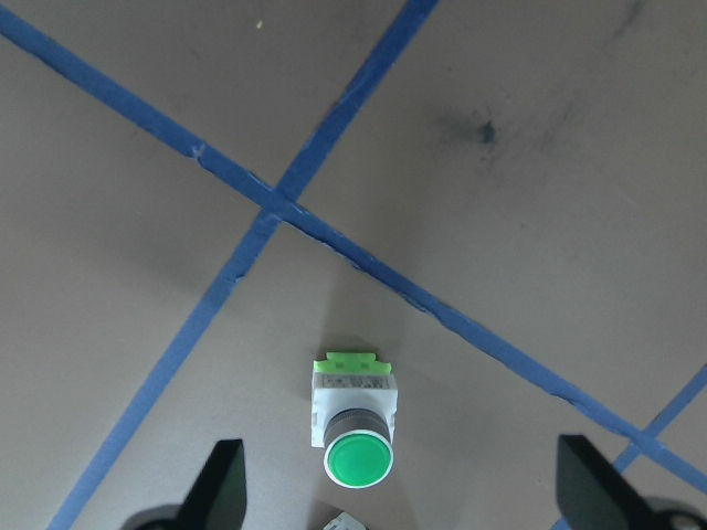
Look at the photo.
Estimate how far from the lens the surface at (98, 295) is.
0.230 metres
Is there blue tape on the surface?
Yes, strips of blue tape cross the surface.
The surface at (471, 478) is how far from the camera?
0.278 metres
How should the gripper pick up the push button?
Close the fingers gently on the sides of its pale body, without pressing on the round cap.
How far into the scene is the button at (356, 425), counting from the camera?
0.201 metres
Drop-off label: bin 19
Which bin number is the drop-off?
The drop-off is bin 19.
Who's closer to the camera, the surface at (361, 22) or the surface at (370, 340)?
The surface at (361, 22)
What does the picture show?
A push button with a round green cap sits on a grey-brown surface marked with crossing blue tape lines, with dark gripper fingers at the bottom edge and part of a pale object between them.
